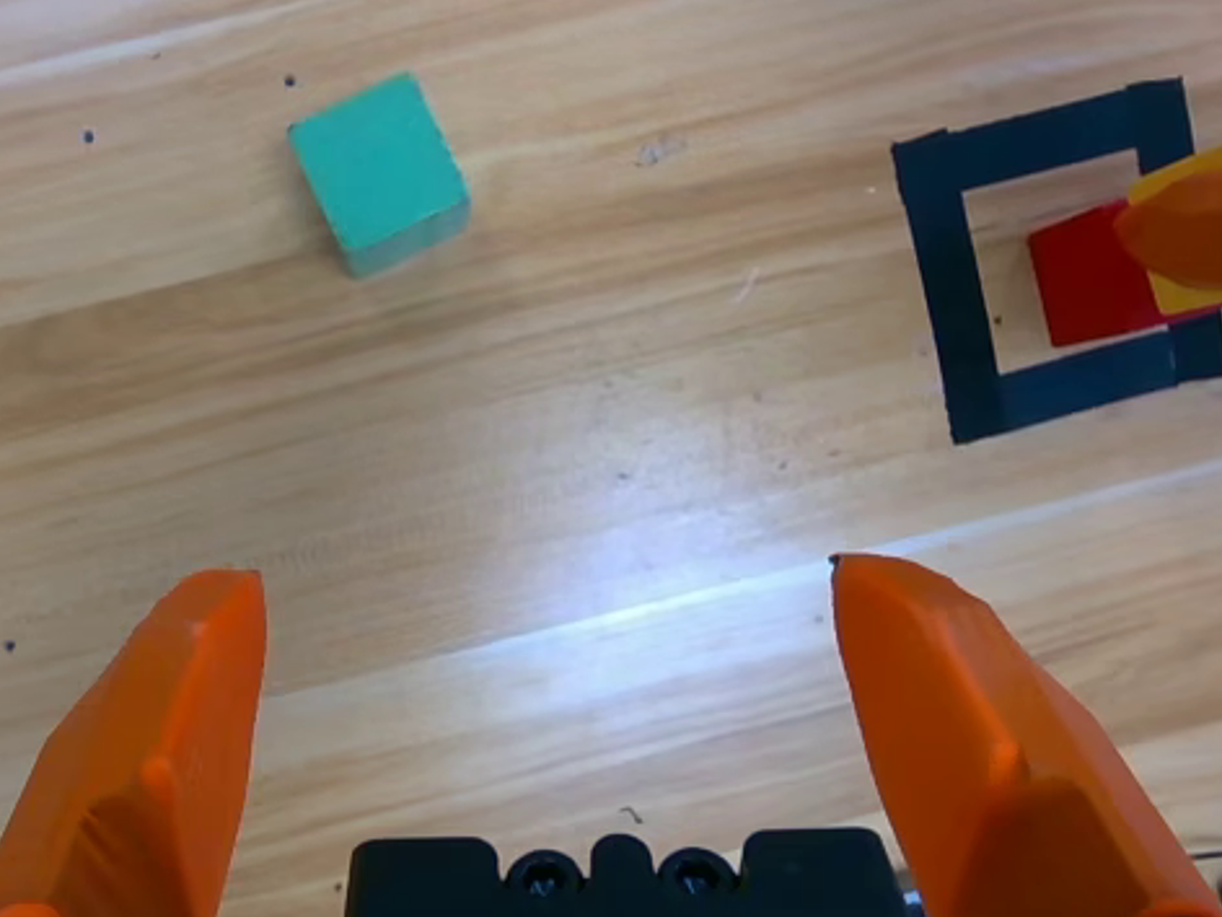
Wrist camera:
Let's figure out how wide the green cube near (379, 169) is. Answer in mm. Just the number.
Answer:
42
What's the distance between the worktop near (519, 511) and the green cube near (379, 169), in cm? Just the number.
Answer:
11.6
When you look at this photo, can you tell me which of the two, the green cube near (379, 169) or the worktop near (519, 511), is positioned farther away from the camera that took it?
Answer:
worktop
